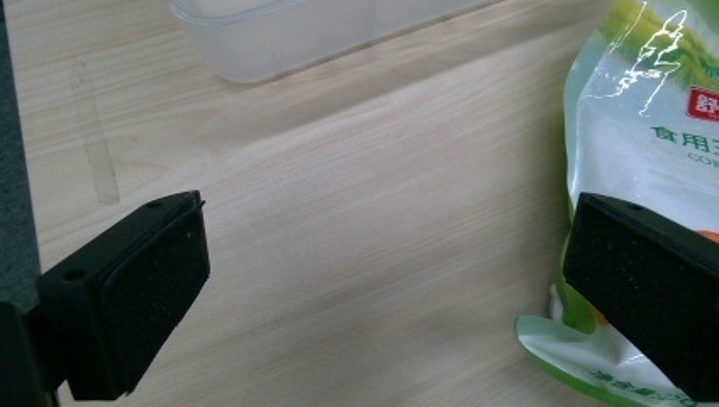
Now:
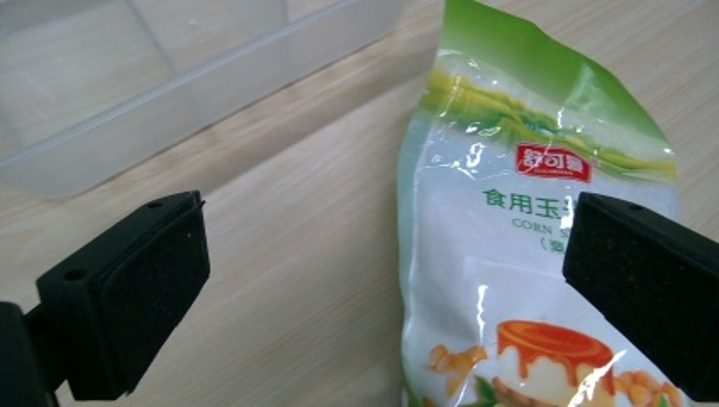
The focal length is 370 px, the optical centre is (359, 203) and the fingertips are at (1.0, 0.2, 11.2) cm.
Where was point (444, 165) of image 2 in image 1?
[610, 96]
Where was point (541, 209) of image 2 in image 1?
[717, 149]
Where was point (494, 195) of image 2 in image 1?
[663, 132]
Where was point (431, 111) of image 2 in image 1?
[607, 38]
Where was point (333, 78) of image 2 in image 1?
[488, 18]
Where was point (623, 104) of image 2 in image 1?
out of view
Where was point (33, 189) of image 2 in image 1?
[216, 62]
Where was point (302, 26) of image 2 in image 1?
out of view
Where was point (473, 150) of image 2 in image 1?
[645, 82]
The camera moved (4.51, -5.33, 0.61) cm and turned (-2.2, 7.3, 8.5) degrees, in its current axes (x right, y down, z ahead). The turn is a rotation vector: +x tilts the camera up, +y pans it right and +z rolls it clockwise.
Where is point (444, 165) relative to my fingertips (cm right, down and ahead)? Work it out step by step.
In image 1: (610, 96)
Lens distortion: small
Without the rotation = (610, 96) rotated by (2.2, -7.3, -8.5) degrees = (531, 58)
Disparity in y = 58 - 165 = -107 px
Pixels from centre = 58 - 203 = -145 px
Depth = (focal length × move down - pixels from centre × move ahead) / disparity = (370 × (-5.33) - (-145) × 0.61) / (-107) = (-1972.1 - (-88.45)) / (-107) = -1883.65 / (-107) = 17.6 cm
Right of the camera = (x - centre x) × depth / focal length = (444 - 359) × 17.6 / 370 = 4.0 cm
Down from the camera = (y - centre y) × depth / focal length = (165 - 203) × 17.6 / 370 = -1.8 cm
Offset = (right, down, depth) - fingertips = (4.0, -1.8, 17.6) - (1.0, 0.2, 11.2) = (3.0, -2.0, 6.4) cm
If I closed now, would that point be between the fingertips? no
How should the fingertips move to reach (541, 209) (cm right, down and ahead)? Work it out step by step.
In image 1: (717, 149)
Lens distortion: small
Without the rotation = (717, 149) rotated by (2.2, -7.3, -8.5) degrees = (627, 96)
Disparity in y = 96 - 209 = -113 px
Pixels from centre = 96 - 203 = -107 px
Depth = (focal length × move down - pixels from centre × move ahead) / disparity = (370 × (-5.33) - (-107) × 0.61) / (-113) = (-1972.1 - (-65.27)) / (-113) = -1906.83 / (-113) = 16.9 cm
Right of the camera = (x - centre x) × depth / focal length = (541 - 359) × 16.9 / 370 = 8.3 cm
Down from the camera = (y - centre y) × depth / focal length = (209 - 203) × 16.9 / 370 = 0.3 cm
Offset = (right, down, depth) - fingertips = (8.3, 0.3, 16.9) - (1.0, 0.2, 11.2) = (7.3, 0.1, 5.7) cm
If I closed now, would that point be between the fingertips? no
